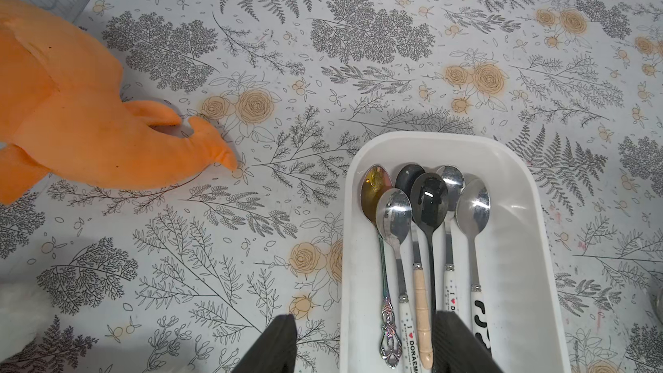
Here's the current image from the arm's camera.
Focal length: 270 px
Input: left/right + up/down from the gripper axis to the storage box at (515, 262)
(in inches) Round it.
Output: 6 to the right, 4 down
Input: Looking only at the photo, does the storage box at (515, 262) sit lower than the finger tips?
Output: no
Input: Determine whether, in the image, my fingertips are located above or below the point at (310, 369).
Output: above
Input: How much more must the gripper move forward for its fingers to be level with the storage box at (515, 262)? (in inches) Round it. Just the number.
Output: 5
